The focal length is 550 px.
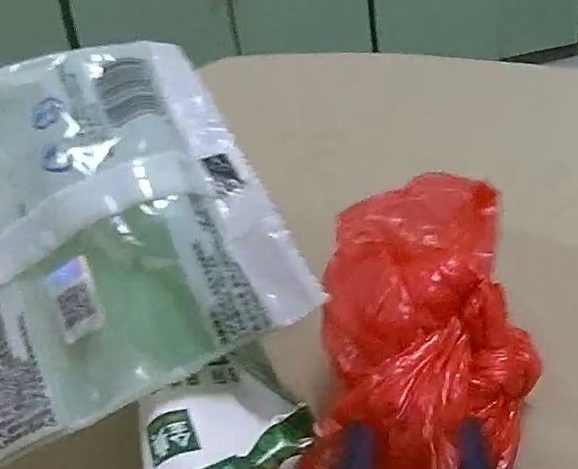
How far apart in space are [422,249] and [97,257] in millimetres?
88

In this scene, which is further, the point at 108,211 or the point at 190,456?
the point at 108,211

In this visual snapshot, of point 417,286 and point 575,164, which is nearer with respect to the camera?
point 417,286

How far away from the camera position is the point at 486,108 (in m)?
0.326

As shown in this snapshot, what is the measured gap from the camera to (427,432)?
10.8 cm

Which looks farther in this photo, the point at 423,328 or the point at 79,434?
the point at 79,434

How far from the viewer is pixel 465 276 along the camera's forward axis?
0.134 m

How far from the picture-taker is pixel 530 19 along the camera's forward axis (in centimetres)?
177.9

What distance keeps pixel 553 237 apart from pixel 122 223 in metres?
0.169

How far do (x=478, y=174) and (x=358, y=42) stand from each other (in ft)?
4.899

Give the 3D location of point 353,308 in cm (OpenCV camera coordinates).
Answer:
(1.6, 1.9, 13.8)

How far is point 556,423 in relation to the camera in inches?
5.44

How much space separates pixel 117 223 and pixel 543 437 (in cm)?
13.5

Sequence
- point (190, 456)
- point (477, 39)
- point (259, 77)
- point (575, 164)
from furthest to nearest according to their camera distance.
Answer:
point (477, 39), point (259, 77), point (575, 164), point (190, 456)

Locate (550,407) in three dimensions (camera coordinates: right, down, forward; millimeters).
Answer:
(77, 52, 144)

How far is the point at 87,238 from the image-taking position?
5.62 inches

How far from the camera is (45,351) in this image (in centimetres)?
13.2

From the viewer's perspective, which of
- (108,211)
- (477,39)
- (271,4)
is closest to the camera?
(108,211)

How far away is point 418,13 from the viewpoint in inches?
64.67

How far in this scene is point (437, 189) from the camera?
0.561 feet

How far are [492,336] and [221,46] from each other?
4.959ft

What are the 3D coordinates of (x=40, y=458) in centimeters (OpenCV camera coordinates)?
(-9.5, 7.6, 17.2)
